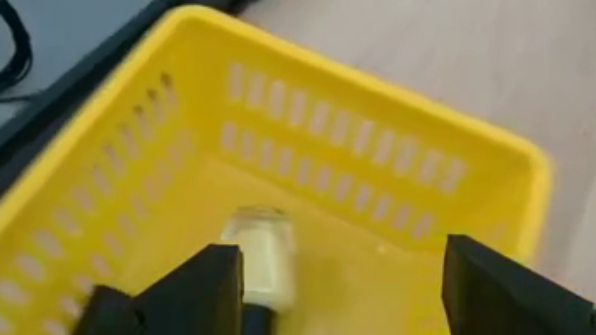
the yellow tray seen at x=229, y=123 forward offset from fingertips along the gripper's pointing direction: 0.076 m
up-down alignment to the yellow tray seen at x=229, y=123, tool frame: Up by 0.004 m
the yellow tray seen at x=229, y=123 lateral offset from jaws: Left by 0.030 m
